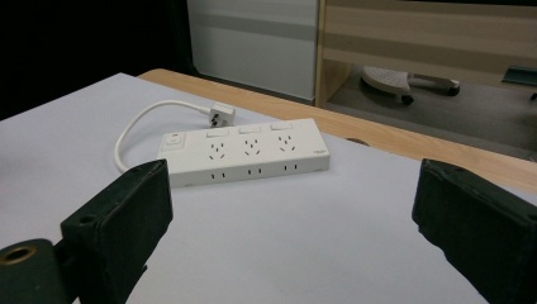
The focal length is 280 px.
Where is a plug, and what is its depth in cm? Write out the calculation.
Pixel: (222, 110)
Opposite edges: (209, 115), (234, 115)
Size in pixels = 234 - 209 = 25 px
True size ≈ 3.9 cm
Depth = focal length * true size / size in pixels = 280 * 3.9 / 25 = 43.7 cm
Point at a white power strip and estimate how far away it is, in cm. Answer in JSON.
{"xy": [275, 148], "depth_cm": 34.3}
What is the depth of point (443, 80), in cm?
174.2
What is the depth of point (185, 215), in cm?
29.8
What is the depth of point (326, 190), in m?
0.317
